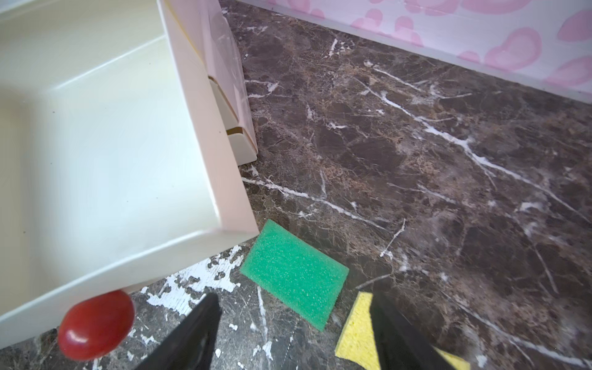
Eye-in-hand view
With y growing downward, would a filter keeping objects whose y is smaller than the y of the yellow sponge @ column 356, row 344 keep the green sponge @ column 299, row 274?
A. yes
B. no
A. yes
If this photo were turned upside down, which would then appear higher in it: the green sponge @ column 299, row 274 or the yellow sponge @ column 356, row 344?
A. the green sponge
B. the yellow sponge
B. the yellow sponge
